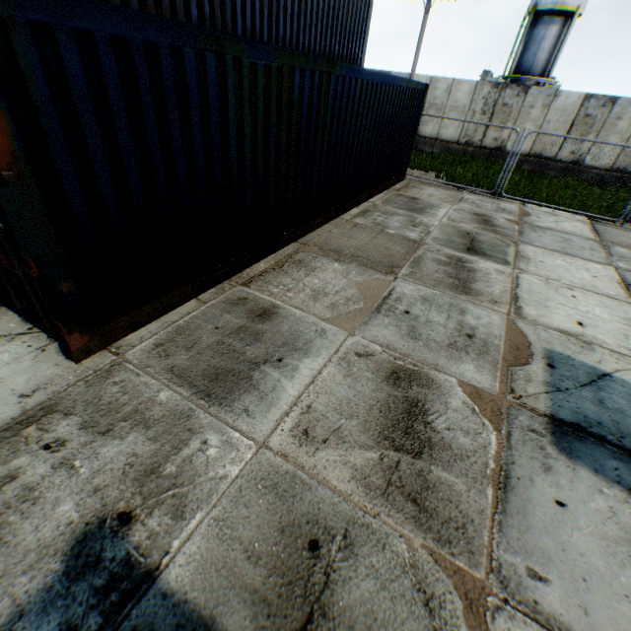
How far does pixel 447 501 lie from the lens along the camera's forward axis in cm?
264

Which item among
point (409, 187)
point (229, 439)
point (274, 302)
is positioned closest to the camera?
point (229, 439)

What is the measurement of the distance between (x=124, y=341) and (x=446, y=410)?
3.75 meters

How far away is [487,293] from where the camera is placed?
5.63 metres

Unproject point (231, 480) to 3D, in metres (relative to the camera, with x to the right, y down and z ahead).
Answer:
(-0.69, 1.36, 2.59)

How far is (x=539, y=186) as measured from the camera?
13.0 metres

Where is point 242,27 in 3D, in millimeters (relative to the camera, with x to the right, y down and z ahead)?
(-1525, -5988, 6551)

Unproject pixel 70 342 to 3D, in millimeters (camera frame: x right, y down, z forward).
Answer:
(-2501, 277, 3221)

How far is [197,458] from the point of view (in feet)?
8.87

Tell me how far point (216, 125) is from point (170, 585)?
445 centimetres

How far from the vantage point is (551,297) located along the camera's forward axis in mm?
5777

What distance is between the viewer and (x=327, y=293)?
199 inches

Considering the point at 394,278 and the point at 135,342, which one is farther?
the point at 394,278

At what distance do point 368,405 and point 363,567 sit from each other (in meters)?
1.41

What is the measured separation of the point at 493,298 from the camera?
551 centimetres

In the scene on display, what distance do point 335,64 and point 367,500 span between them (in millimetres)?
6585

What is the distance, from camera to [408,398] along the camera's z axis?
3490 mm

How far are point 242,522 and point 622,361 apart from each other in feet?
17.7

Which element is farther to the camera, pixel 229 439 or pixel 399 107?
pixel 399 107

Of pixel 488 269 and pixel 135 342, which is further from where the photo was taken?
pixel 488 269

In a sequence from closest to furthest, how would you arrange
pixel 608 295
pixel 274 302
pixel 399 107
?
pixel 274 302, pixel 608 295, pixel 399 107

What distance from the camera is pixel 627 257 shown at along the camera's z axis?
790 centimetres

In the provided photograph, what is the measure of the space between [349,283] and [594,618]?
14.3 ft
